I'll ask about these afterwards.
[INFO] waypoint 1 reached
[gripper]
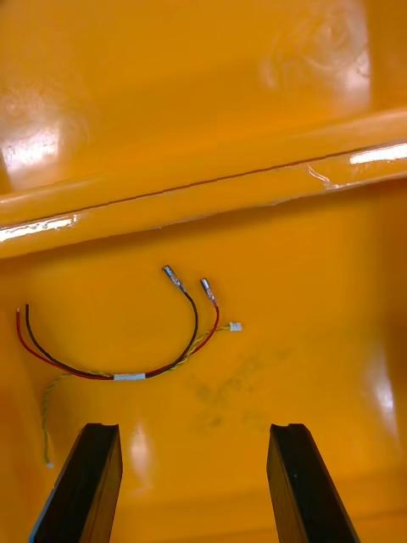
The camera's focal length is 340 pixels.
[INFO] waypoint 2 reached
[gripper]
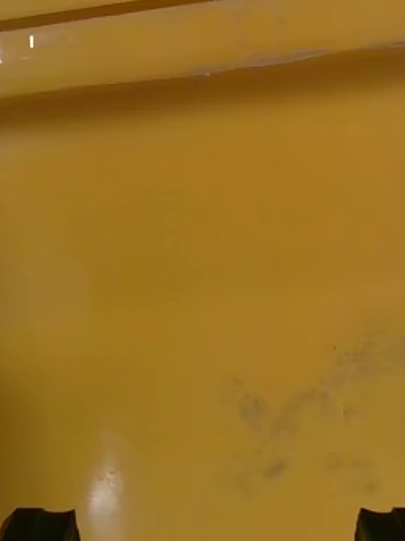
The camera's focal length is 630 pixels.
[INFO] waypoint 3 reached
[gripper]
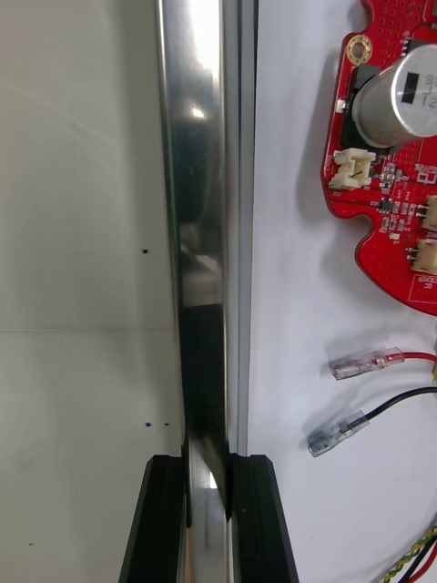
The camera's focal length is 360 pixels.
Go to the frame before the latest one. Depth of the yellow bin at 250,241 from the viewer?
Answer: 22.6 cm
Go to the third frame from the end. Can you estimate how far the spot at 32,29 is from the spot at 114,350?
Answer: 22.0 cm
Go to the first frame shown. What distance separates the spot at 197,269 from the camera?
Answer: 23.7 cm
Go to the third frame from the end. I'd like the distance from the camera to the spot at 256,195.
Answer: 16.2 cm
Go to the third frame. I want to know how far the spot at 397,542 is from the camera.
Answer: 18.7 cm
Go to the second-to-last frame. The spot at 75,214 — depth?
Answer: 22.8 cm
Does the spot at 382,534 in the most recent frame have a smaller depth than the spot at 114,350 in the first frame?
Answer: yes
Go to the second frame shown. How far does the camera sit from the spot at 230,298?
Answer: 23.4 cm
